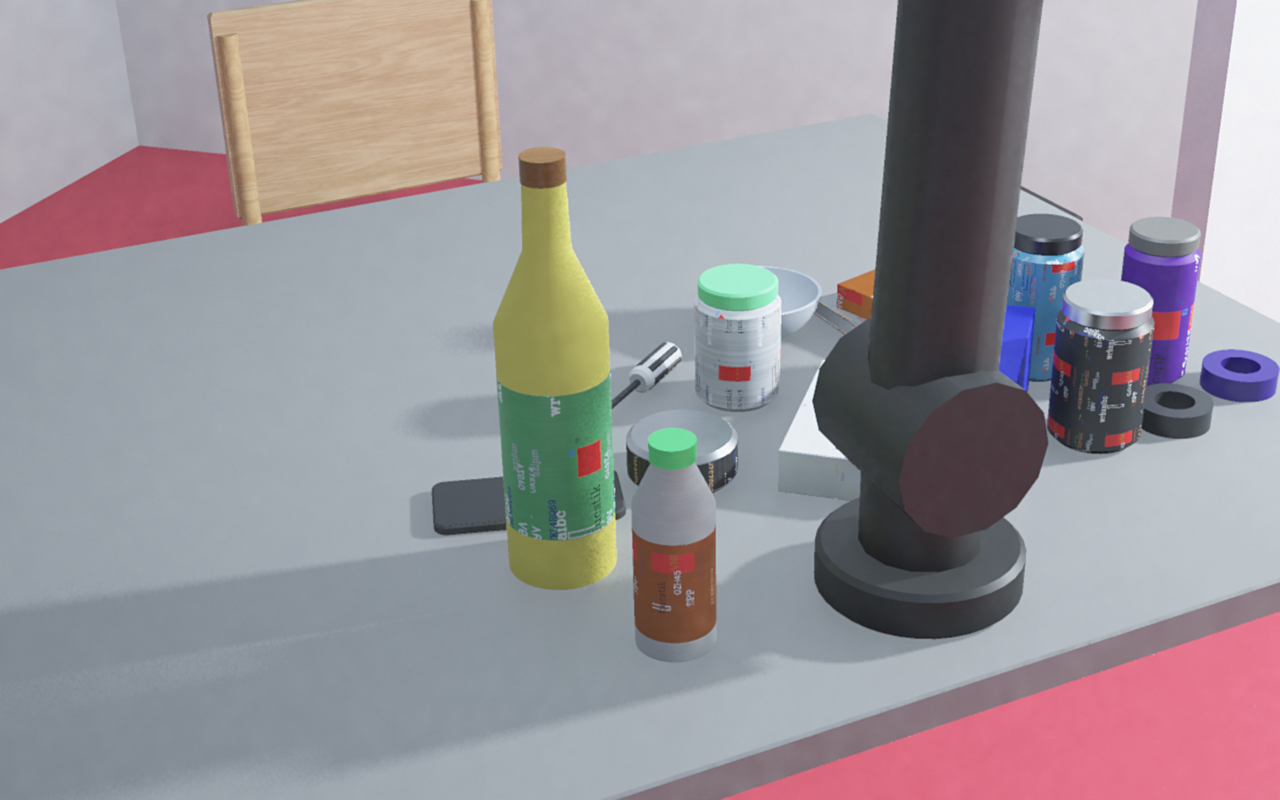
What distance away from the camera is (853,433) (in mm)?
1124

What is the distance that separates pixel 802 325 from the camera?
1.534 m

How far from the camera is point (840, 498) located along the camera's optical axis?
1299 millimetres

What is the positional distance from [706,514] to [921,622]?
0.541 ft

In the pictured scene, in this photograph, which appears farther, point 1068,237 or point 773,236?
point 773,236

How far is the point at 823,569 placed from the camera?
3.832ft

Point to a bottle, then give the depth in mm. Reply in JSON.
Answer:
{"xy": [554, 396], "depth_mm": 1133}

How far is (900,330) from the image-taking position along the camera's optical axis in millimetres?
1080

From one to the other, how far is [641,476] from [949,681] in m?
0.310

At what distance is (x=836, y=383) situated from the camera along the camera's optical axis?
1.144 m

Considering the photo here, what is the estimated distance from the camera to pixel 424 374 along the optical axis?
150.4 centimetres

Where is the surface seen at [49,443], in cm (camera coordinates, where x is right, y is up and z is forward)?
(-47.6, -3.5, 140.8)

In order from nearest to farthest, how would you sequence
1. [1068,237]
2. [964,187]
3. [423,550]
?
[964,187], [423,550], [1068,237]

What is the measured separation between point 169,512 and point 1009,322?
669 millimetres

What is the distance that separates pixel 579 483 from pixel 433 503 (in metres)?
0.172

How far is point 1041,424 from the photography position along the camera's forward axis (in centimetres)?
110.2

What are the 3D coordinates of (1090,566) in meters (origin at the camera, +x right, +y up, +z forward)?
(0.313, -0.116, 1.212)

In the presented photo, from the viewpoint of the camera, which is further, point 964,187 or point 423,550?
point 423,550
